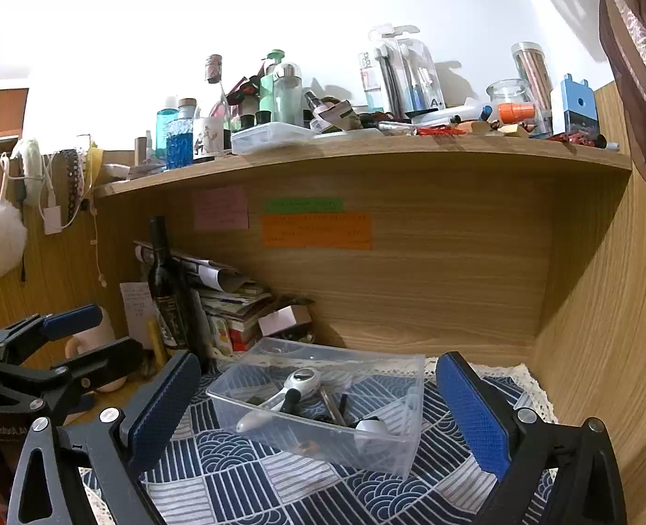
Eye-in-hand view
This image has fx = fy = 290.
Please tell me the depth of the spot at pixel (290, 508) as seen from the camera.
22 cm
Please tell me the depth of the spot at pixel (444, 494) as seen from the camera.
21 cm
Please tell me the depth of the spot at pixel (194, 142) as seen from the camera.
33 cm
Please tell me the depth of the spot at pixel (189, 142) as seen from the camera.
34 cm
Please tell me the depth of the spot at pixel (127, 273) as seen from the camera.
49 cm
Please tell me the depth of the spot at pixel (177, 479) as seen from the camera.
24 cm
